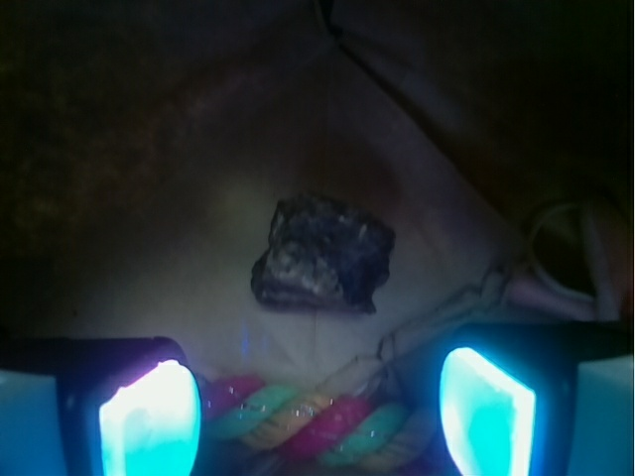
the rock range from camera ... 8.0 centimetres.
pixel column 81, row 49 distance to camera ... 7.3 centimetres.
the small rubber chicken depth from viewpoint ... Not in frame.
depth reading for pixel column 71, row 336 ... 10.4 centimetres.
